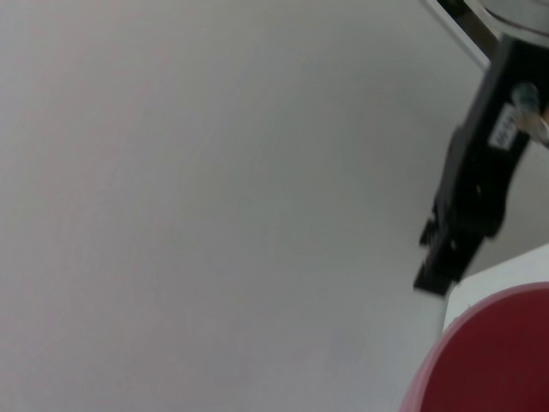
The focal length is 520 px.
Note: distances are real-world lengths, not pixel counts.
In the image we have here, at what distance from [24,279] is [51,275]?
20 millimetres

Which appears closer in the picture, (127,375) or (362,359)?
(127,375)

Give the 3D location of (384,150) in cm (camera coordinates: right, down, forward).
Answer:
(15.6, -7.8, 70.5)

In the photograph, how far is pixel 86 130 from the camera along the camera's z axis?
0.484 metres

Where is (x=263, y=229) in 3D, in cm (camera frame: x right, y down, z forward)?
(-0.5, 2.3, 54.9)

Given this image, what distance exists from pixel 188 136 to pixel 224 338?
21.2cm

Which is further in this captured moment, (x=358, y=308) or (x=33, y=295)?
(x=358, y=308)

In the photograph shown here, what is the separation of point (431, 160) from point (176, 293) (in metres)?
0.456

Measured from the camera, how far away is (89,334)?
39.9 centimetres

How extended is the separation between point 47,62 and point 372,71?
1.490 ft

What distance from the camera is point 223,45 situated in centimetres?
61.4

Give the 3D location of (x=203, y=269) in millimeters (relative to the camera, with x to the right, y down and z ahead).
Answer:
(-60, 56, 484)

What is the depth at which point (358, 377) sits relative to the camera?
0.539 meters

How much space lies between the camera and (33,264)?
1.307ft

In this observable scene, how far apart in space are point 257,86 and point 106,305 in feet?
1.051

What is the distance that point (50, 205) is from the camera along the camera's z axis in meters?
0.425

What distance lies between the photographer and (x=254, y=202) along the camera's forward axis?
0.558 metres

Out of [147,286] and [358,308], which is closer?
[147,286]

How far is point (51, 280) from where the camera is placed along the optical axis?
40.1 centimetres

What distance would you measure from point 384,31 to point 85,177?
56.7cm

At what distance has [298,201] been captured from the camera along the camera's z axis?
593mm
